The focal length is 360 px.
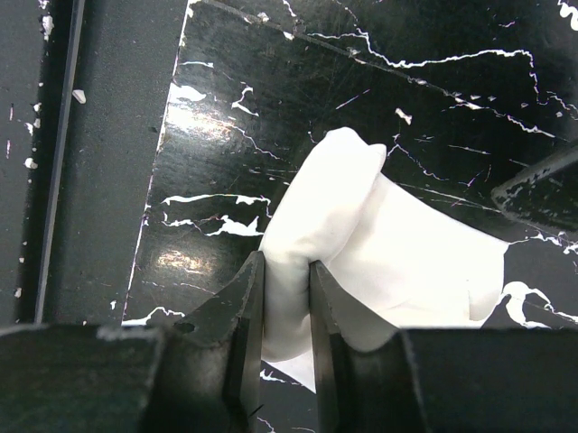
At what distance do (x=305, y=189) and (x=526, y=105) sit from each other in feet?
0.326

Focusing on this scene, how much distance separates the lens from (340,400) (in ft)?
0.222

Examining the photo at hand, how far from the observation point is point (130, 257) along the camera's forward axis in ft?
0.545

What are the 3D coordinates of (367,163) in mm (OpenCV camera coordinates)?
(30, -23, 143)

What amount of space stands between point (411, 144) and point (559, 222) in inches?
2.33

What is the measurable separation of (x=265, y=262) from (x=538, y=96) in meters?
0.133

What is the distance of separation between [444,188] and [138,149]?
13.4cm

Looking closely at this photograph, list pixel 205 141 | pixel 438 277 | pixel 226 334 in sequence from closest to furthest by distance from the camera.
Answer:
1. pixel 226 334
2. pixel 205 141
3. pixel 438 277

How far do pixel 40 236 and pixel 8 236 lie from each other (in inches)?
0.47

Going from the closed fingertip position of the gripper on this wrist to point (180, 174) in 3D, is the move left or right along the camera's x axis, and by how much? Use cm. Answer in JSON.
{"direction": "left", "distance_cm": 4.3}

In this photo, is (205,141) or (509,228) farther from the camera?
(509,228)

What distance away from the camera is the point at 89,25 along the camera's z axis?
137 millimetres

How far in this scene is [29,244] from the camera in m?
0.144

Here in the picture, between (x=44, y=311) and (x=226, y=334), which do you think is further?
(x=44, y=311)

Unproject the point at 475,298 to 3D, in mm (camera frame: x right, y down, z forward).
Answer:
(85, 36, 164)

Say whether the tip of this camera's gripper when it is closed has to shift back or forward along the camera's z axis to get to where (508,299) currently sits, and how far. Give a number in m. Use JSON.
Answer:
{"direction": "forward", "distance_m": 0.025}

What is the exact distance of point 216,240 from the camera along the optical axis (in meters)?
0.151

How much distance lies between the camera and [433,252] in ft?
0.512

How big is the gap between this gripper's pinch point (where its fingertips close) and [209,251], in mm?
34

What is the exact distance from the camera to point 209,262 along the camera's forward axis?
0.504ft

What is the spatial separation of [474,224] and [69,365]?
16.5 centimetres

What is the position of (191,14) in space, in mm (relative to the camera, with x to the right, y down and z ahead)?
(-36, -73, 125)

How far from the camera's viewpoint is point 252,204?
0.148 meters

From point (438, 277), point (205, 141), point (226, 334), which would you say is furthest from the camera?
point (438, 277)

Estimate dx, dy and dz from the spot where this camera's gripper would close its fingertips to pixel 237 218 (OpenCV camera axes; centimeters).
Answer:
(-2.1, -2.0, 0.0)

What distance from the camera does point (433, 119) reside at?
0.474 ft

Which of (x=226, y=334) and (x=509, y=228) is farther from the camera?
(x=509, y=228)
